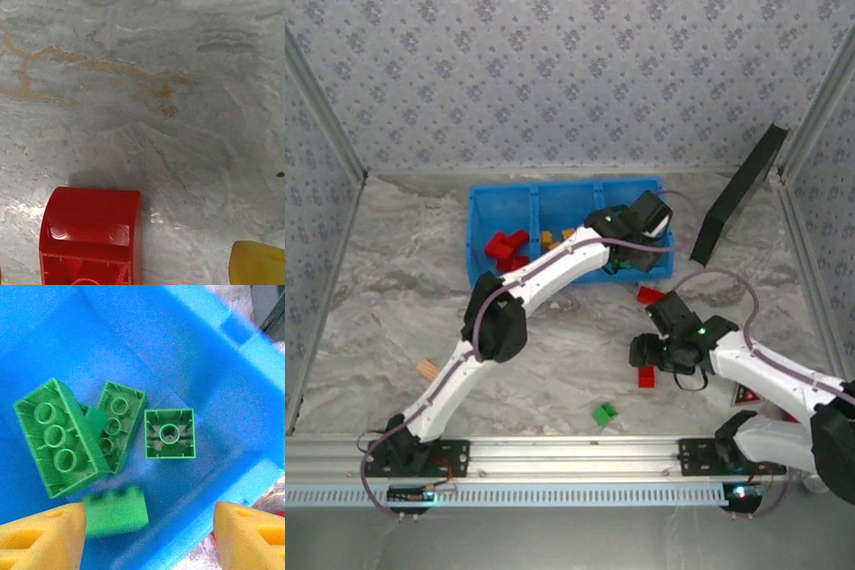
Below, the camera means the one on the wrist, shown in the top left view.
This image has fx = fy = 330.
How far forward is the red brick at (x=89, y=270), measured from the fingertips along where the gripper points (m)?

About 0.01 m.

